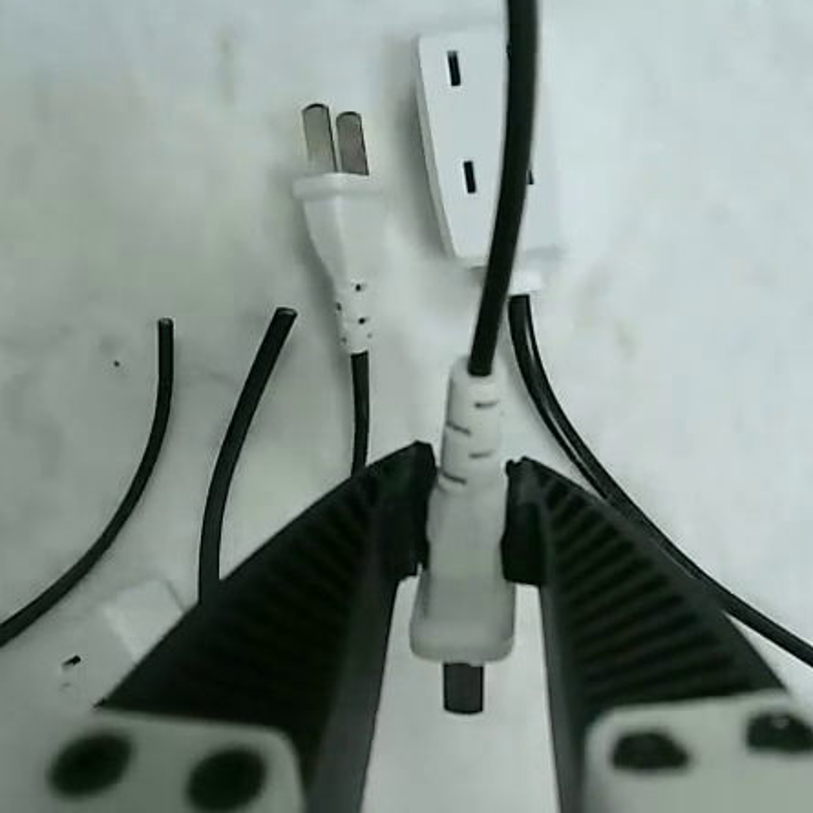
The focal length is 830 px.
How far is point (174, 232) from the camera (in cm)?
20.1
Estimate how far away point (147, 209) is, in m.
0.201
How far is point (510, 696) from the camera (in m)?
0.206
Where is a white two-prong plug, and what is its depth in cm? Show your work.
Pixel: (344, 201)
Edge pixels: (311, 237), (386, 213)
Apparent size = √((386 - 311)² + (237 - 213)²) = 79 px
Real size ≈ 1.8 cm
Depth = focal length · real size / apparent size = 830 · 1.8 / 79 = 18.9 cm
